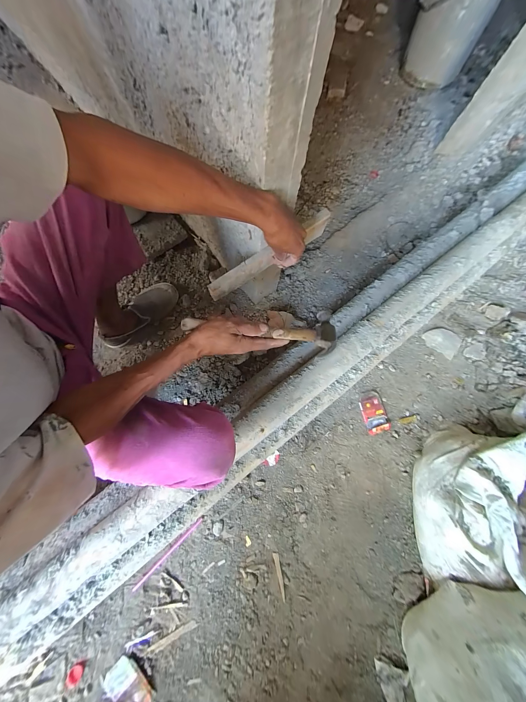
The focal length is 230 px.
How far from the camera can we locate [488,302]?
865 millimetres

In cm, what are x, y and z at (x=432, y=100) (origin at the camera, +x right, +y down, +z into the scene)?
(76.3, -112.8, 103.7)

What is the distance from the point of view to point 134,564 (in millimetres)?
512

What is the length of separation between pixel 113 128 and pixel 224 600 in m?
0.971

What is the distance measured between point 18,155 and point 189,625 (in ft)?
3.149

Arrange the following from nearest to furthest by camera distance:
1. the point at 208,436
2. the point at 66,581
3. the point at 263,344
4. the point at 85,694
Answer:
the point at 208,436
the point at 263,344
the point at 66,581
the point at 85,694

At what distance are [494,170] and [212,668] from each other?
1.901 meters

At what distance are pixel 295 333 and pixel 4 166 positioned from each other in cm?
36.5

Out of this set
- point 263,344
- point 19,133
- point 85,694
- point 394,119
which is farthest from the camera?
point 394,119

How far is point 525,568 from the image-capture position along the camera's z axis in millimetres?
526

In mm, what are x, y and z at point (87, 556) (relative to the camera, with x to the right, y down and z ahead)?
(-349, 407, 457)

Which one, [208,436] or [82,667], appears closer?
[208,436]

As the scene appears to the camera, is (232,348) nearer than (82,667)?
Yes

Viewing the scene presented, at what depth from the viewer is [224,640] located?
1.942ft

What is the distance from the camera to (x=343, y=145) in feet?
3.291

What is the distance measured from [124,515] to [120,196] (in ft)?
1.901

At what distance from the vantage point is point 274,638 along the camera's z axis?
0.606 m

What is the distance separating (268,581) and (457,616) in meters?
0.437

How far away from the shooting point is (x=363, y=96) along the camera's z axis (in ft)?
3.465

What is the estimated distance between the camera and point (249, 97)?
0.260 m

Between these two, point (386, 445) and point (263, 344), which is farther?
point (386, 445)

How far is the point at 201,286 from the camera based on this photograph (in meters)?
0.776

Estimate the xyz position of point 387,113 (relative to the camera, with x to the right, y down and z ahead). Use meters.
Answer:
(0.554, -1.058, 1.028)
